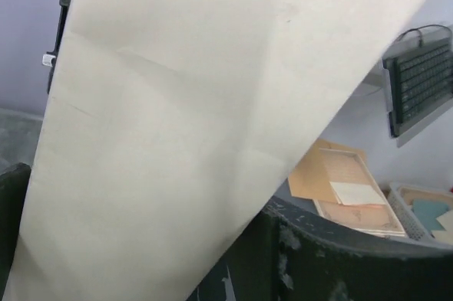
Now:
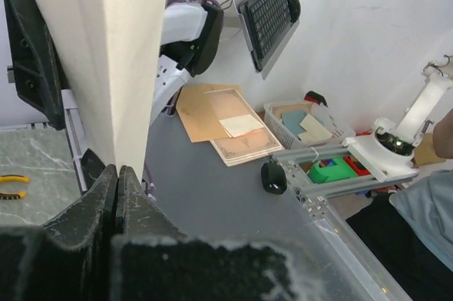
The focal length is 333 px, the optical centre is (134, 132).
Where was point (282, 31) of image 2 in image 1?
[438, 99]
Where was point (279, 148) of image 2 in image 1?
[401, 235]
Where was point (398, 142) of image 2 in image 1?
out of view
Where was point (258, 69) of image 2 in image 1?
[393, 134]
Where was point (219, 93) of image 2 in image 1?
[337, 154]
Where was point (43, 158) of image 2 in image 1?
hidden
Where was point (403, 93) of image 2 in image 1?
out of view
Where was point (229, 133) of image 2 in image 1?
[338, 199]
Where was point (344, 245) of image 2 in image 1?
out of view
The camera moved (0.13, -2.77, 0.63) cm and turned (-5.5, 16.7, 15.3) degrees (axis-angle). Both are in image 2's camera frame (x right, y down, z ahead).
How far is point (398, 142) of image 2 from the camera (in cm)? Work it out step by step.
Same point in image 1: out of view, so can't triangulate
Estimated depth ≈ 87.2 cm
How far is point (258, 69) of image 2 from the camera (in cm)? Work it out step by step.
Same point in image 1: (393, 134)
Lens distortion: small
Without the rotation = (393, 134) rotated by (5.5, -16.7, -15.3) degrees = (255, 57)
Parallax in y = 57 − 69 = -12 px
Pixels from centre = 57 − 132 = -75 px
Depth = (focal length × move down − pixels from centre × move ahead) ÷ parallax = (333 × (-2.77) − (-75) × 0.63) ÷ (-12) = (-922.41 − (-47.25)) ÷ (-12) = -875.16 ÷ (-12) = 72.9 cm
